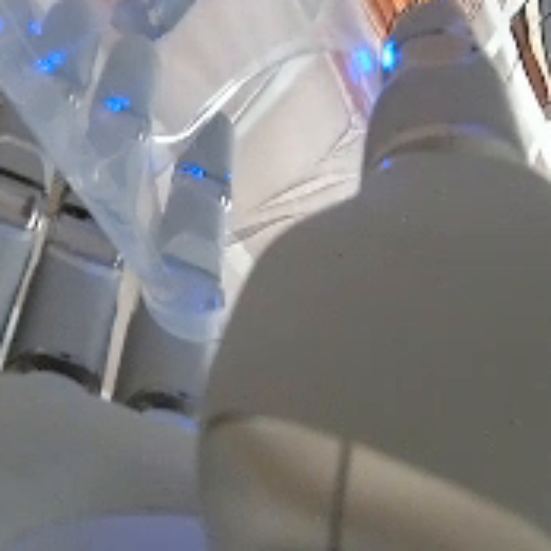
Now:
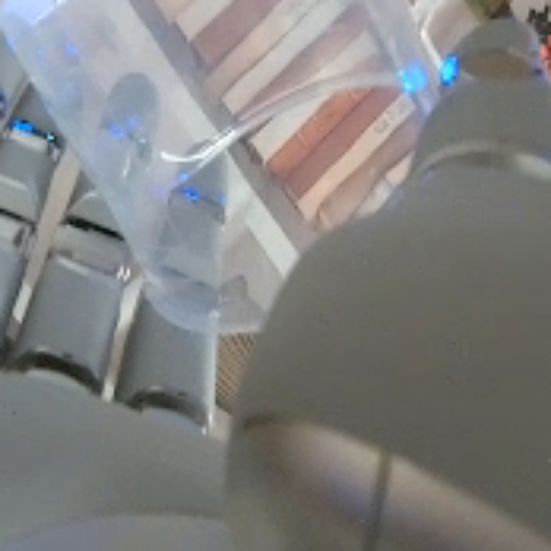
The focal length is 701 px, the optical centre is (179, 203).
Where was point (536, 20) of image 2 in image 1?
out of view
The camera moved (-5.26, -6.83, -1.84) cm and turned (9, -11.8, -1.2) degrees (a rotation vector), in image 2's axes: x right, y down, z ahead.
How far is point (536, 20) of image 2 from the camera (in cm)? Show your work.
Same point in image 1: out of view, so can't triangulate
Depth by eye ≈ 55.0 cm
